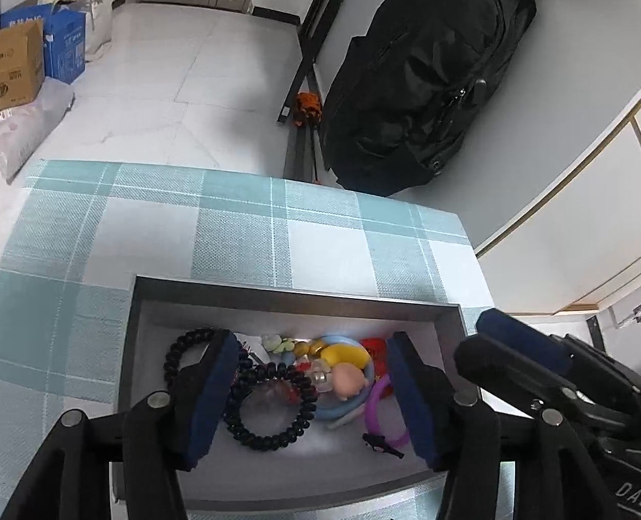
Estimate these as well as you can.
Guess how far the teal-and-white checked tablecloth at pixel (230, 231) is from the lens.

8.7 inches.

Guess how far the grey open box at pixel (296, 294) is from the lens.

5.7 inches.

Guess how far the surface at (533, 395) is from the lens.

3.4 inches.

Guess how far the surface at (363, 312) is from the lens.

6.7 inches.

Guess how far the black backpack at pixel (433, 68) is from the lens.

12.4 inches.

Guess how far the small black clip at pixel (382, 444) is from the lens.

6.2 inches.

